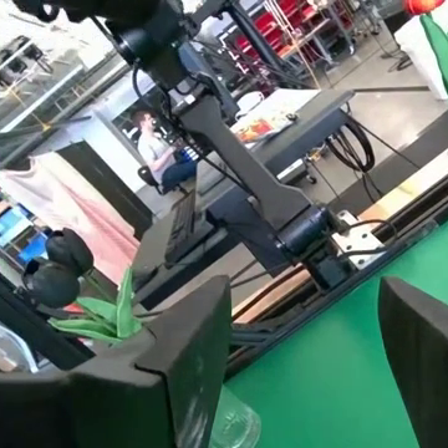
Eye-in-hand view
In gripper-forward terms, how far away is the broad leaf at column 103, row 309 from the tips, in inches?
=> 8.8 in from the fingertips.
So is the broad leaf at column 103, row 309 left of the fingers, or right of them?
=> Left!
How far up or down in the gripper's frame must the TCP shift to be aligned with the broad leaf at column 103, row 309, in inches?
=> It's 5.8 in down.
